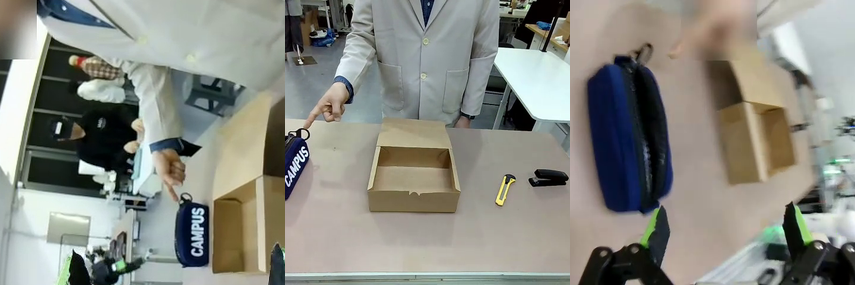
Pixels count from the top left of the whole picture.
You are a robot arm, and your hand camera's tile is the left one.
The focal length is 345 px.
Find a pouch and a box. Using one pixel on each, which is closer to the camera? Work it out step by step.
Pouch: at (192, 235), depth ≈ 105.5 cm
Box: at (260, 223), depth ≈ 61.5 cm
Depths: 61.5 < 105.5
Answer: box
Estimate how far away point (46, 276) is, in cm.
548.6
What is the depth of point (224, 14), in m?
0.685
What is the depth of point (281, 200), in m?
0.629
